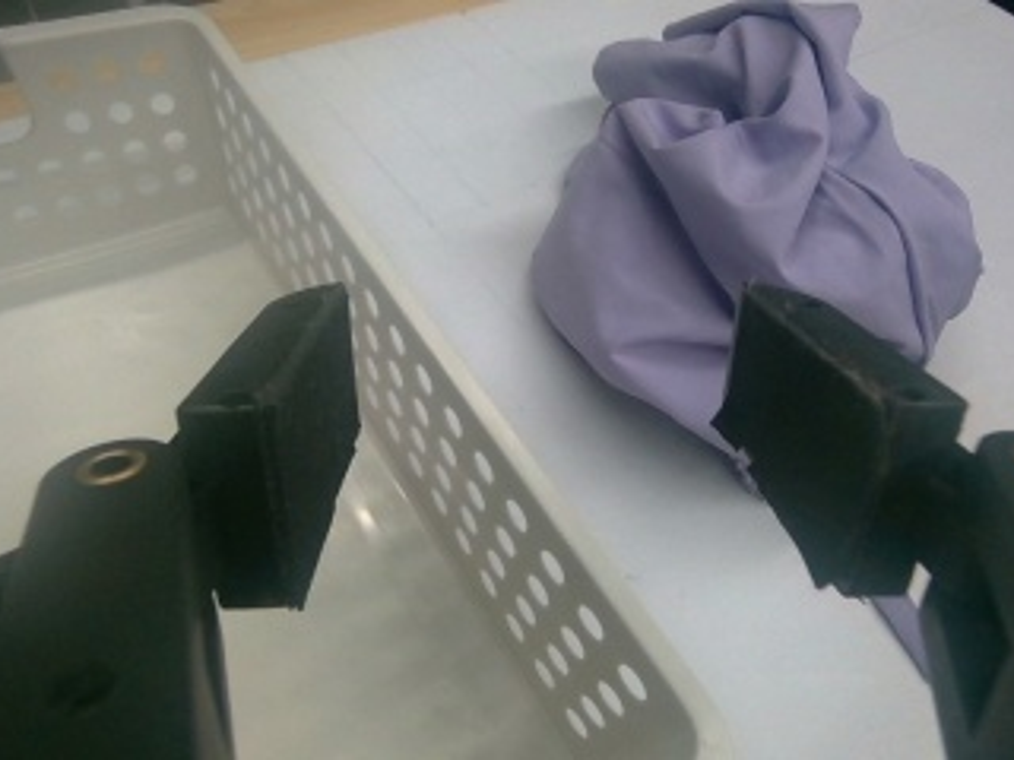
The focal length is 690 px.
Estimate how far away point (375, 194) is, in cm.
32.2
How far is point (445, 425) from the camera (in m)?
0.184
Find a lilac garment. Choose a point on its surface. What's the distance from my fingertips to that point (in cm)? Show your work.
Where the fingertips would meet: at (538, 350), depth ≈ 10.8 cm
Lilac garment: at (746, 182), depth ≈ 21.9 cm
Ahead = object depth - fingertip depth = 21.9 - 10.8 = 11.1 cm
Right of the fingertips ≈ 7.1 cm
Down from the fingertips ≈ -5.9 cm
Distance = sqrt(ahead^2 + right^2 + down^2) = sqrt(11.1^2 + 7.1^2 + (-5.9)^2) = 14.4 cm
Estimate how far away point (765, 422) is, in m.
0.098
